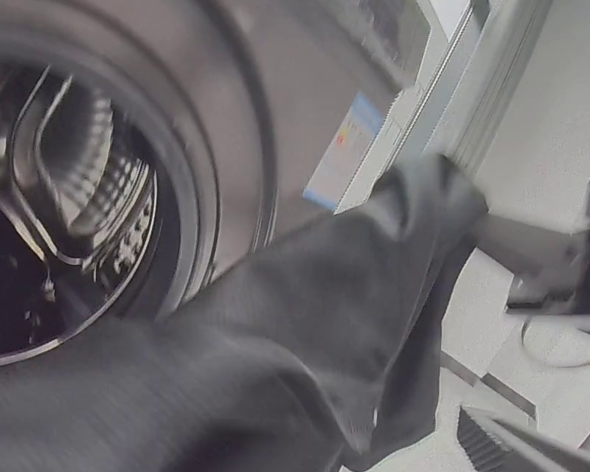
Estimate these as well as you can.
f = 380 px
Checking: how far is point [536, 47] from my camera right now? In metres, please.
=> 2.1 m.
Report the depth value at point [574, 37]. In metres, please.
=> 2.0 m.
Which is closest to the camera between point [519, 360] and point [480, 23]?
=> Point [480, 23].
